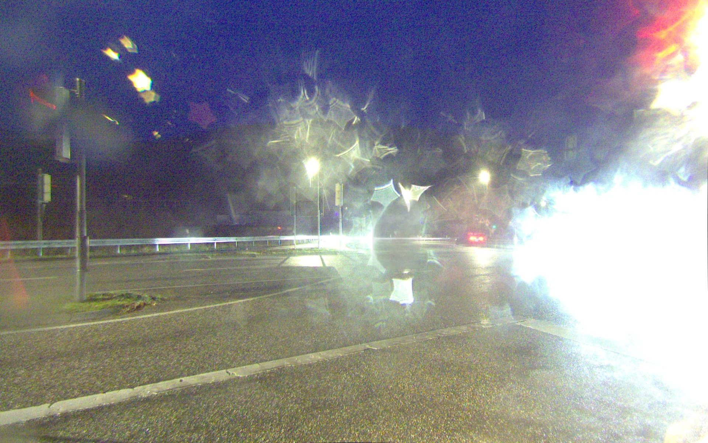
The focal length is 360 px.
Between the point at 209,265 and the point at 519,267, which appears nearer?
the point at 209,265

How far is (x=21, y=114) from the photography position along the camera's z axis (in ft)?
18.8

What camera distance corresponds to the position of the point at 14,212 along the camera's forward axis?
19196 mm

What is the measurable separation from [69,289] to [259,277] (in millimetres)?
3762

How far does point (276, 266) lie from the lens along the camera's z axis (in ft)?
37.4

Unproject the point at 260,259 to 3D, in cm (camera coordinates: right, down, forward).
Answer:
(-360, 127, 1357)

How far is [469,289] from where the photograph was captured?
8.05m

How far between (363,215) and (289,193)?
43.7 meters

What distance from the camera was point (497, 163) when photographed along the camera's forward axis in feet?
111

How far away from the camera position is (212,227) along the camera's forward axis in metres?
30.7

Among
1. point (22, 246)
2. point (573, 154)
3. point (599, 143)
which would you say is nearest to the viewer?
point (22, 246)

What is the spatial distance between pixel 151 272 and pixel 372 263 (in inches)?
262

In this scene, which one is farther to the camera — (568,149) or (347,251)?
(568,149)

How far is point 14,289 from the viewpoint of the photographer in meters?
7.34

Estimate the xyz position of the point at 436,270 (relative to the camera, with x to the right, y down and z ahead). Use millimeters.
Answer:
(2493, 1369, 11278)

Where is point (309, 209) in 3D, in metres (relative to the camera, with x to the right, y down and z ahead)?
(-2.53, -0.75, 19.71)

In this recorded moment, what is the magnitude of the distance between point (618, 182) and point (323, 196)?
1458 cm

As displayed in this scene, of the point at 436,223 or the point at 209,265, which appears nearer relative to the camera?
the point at 209,265

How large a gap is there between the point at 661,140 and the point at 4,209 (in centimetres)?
3364

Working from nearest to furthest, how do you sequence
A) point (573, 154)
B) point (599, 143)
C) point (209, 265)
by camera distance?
point (209, 265), point (599, 143), point (573, 154)

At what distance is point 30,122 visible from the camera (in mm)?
5651

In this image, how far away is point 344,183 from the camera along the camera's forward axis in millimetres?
19359

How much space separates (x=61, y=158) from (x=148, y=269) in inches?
202
